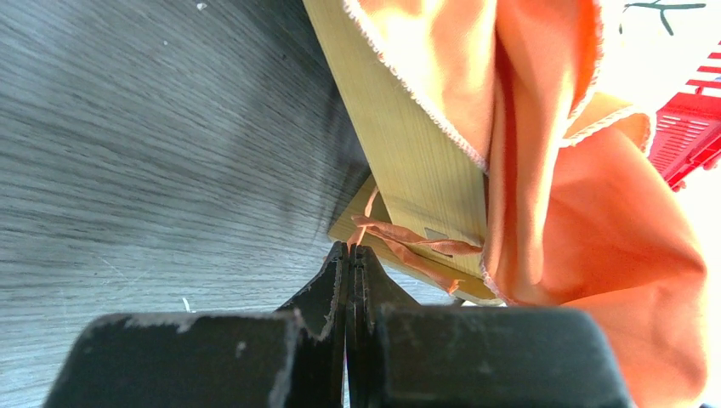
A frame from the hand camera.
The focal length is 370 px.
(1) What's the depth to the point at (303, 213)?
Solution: 204 millimeters
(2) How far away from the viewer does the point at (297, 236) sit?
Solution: 206 millimeters
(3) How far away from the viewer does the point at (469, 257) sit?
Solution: 170 millimeters
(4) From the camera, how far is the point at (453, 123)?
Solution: 102 millimeters
